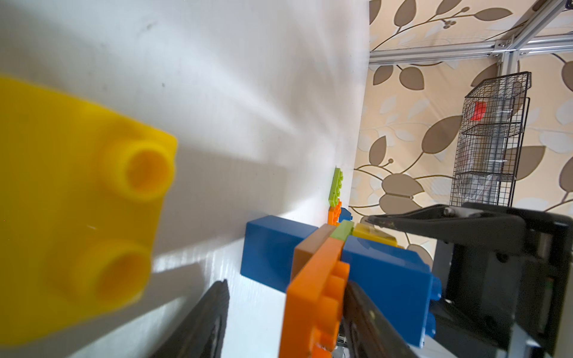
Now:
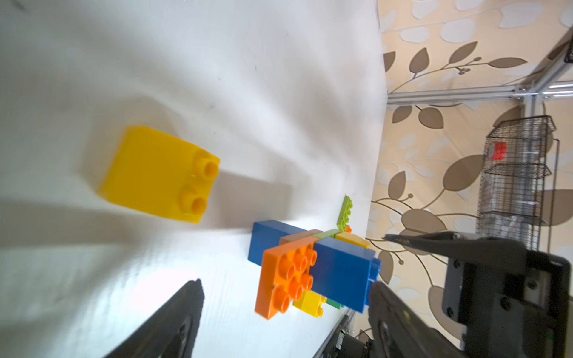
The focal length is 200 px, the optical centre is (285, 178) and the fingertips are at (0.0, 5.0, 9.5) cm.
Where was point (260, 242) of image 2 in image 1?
[257, 250]
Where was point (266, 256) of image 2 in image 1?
[293, 298]
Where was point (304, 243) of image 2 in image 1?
[333, 256]
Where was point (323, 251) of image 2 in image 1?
[354, 261]
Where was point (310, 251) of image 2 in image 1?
[341, 265]
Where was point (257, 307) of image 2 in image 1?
out of view
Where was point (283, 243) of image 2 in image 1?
[304, 259]
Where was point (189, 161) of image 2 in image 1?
[90, 151]
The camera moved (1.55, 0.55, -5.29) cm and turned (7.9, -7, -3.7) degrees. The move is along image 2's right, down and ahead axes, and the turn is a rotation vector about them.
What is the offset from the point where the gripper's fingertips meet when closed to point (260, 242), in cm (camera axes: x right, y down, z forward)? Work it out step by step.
In image 1: (257, 250)
Lens distortion: small
With the camera's turn undone = (257, 250) rotated by (-7.9, 7, 3.7) degrees = (275, 281)
Disparity in y = 281 - 242 = 39 px
Pixels from centre = 281 - 178 = 103 px
Depth = (focal length * move down - pixels from centre * move ahead) / disparity = (200 * 0.55 - 103 * (-5.29)) / 39 = (110 - (-544.87)) / 39 = 654.87 / 39 = 16.8 cm
Right of the camera: about -2.1 cm
Down from the camera: about 5.1 cm
Offset = (right, down, depth) - fingertips = (-2.1, 5.1, 16.8) - (0.0, 5.0, 9.5) = (-2.1, 0.1, 7.3) cm
Between the fingers? no
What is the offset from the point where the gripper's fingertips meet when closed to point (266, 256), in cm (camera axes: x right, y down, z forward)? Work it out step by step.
In image 1: (293, 298)
Lens distortion: small
With the camera's turn undone = (293, 298) rotated by (-7.9, 7, 3.7) degrees = (310, 342)
Disparity in y = 342 - 256 = 86 px
Pixels from centre = 342 - 178 = 164 px
Depth = (focal length * move down - pixels from centre * move ahead) / disparity = (200 * 0.55 - 164 * (-5.29)) / 86 = (110 - (-867.56)) / 86 = 977.56 / 86 = 11.4 cm
Right of the camera: about -1.1 cm
Down from the camera: about 4.2 cm
Offset = (right, down, depth) - fingertips = (-1.1, 4.2, 11.4) - (0.0, 5.0, 9.5) = (-1.1, -0.8, 1.9) cm
Between the fingers? no
